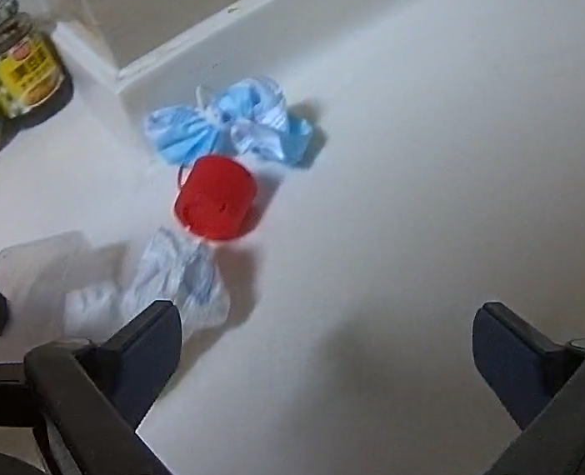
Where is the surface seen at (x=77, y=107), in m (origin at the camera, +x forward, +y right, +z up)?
(0.477, -0.176, 0.102)

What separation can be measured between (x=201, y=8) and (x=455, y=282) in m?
0.23

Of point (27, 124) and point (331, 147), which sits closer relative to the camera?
point (331, 147)

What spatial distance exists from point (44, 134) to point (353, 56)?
0.25 m

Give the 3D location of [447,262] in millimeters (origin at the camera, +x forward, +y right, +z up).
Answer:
(245, 62, -11)

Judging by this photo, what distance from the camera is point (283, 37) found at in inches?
14.78

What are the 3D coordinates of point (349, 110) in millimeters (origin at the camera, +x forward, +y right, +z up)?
(344, 32, 71)

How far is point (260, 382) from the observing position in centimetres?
23.3

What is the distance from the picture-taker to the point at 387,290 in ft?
0.80

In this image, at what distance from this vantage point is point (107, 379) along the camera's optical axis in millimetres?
102

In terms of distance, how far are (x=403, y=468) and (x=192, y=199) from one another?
15.7 centimetres

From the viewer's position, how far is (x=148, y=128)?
343 millimetres

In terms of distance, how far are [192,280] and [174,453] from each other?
2.68 inches

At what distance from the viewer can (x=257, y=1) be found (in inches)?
14.23

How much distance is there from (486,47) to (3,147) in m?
0.38

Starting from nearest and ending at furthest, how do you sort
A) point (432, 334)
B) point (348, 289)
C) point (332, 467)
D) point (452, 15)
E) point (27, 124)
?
point (332, 467), point (432, 334), point (348, 289), point (452, 15), point (27, 124)

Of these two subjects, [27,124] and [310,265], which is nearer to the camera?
[310,265]

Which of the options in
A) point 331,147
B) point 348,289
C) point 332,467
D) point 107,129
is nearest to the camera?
point 332,467

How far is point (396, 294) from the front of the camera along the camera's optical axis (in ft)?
0.80

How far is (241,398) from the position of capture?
231 mm

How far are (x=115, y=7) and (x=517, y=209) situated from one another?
241 mm

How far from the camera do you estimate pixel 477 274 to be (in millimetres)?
235
